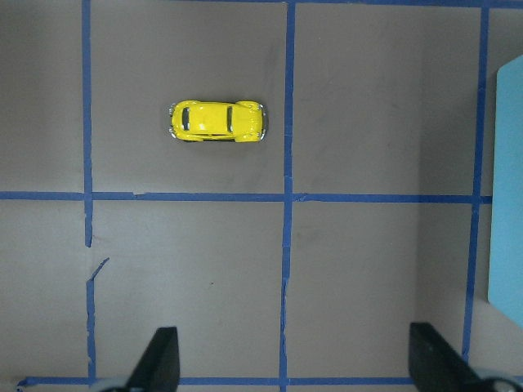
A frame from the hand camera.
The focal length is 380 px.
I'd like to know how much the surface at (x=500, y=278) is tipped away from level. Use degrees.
85

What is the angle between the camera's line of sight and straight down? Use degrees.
5

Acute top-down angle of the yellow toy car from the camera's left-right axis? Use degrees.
0

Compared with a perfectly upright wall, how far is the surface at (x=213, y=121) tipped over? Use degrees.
85

